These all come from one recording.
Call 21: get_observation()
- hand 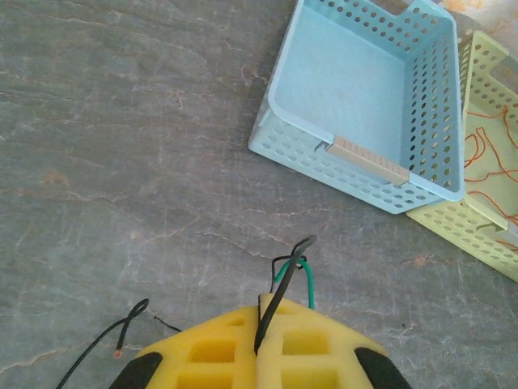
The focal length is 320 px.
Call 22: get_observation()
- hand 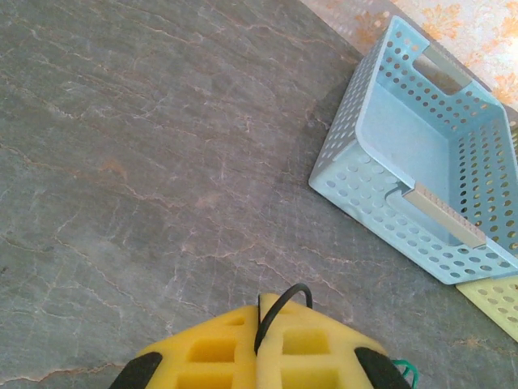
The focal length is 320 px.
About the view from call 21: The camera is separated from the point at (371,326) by 0.312 metres.
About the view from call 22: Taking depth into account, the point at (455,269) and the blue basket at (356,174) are 0.149 metres apart.
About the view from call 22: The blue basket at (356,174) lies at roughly 0.273 metres from the camera.
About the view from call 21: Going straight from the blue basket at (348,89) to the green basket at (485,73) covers 0.230 metres.
